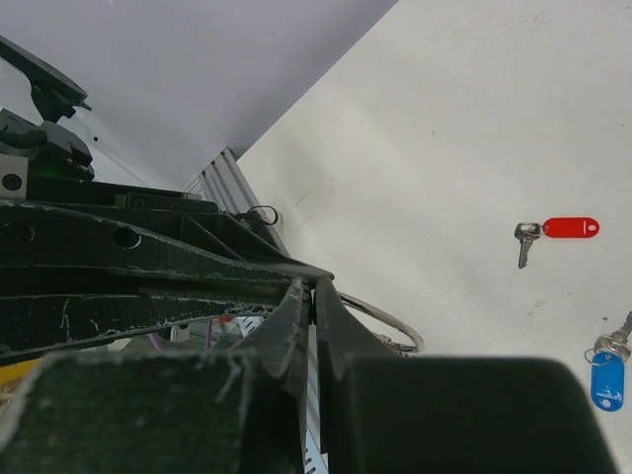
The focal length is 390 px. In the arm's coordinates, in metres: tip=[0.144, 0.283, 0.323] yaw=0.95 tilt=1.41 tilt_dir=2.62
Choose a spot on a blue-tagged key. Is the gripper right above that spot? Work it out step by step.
Blue-tagged key: pixel (608, 369)
Going straight down, the gripper lands at: (482, 383)
Offset right in the image ≈ 0.106 m
Offset up in the image ≈ 0.003 m
Image right, in the arm's axes = (cos(yaw), sin(yaw)) = (cos(0.95), sin(0.95)) = (0.582, 0.813)
Image up, in the arm's axes = (-sin(yaw), cos(yaw)) = (-0.813, 0.582)
Move = offset right · image right + offset up · image up = 0.106 · (0.582, 0.813) + 0.003 · (-0.813, 0.582) = (0.059, 0.088) m
Goal = tip + move = (0.144, 0.283) + (0.059, 0.088) = (0.203, 0.371) m
Distance to move = √(0.059² + 0.088²) = 0.106 m
Lined up (within 0.02 m)? 0.106 ≥ 0.02, so no
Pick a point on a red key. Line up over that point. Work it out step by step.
Red key: pixel (558, 227)
Going straight down, the gripper lands at: (482, 383)
Offset right in the image ≈ 0.106 m
Offset up in the image ≈ 0.146 m
Image right, in the arm's axes = (cos(yaw), sin(yaw)) = (cos(0.95), sin(0.95)) = (0.582, 0.813)
Image up, in the arm's axes = (-sin(yaw), cos(yaw)) = (-0.813, 0.582)
Move = offset right · image right + offset up · image up = 0.106 · (0.582, 0.813) + 0.146 · (-0.813, 0.582) = (-0.057, 0.171) m
Goal = tip + move = (0.144, 0.283) + (-0.057, 0.171) = (0.087, 0.454) m
Distance to move = √((-0.057)² + 0.171²) = 0.180 m
Lined up already (within 0.02 m)? 0.180 ≥ 0.02, so no
